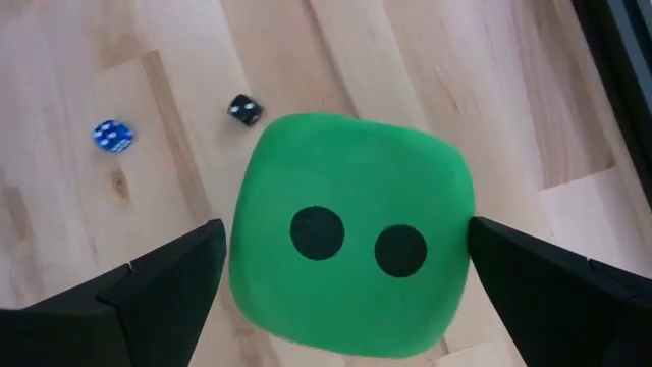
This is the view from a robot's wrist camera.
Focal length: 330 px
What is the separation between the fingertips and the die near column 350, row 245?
about 0.9 cm

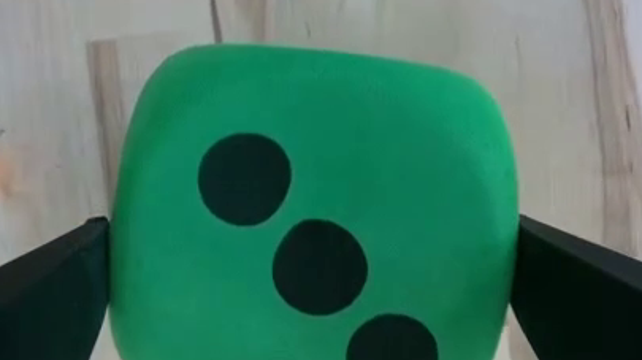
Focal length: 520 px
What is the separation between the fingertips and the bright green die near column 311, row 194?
about 2.0 cm

